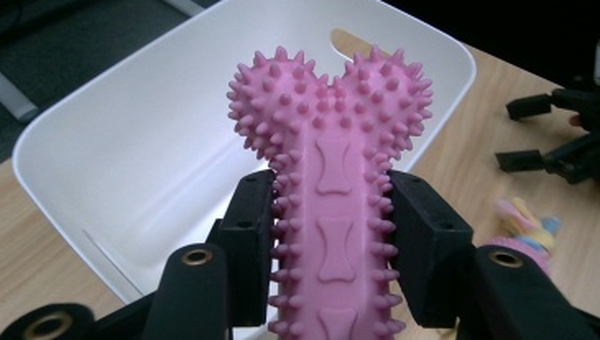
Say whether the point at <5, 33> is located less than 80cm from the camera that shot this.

No

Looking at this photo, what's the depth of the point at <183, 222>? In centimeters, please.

32.2cm

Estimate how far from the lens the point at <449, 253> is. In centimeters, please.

6.9cm

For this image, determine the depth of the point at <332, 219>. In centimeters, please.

7.6cm

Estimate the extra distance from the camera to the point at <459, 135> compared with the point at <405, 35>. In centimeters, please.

12.4cm

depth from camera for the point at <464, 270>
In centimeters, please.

7.1cm

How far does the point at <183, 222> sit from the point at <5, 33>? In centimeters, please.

166.4cm

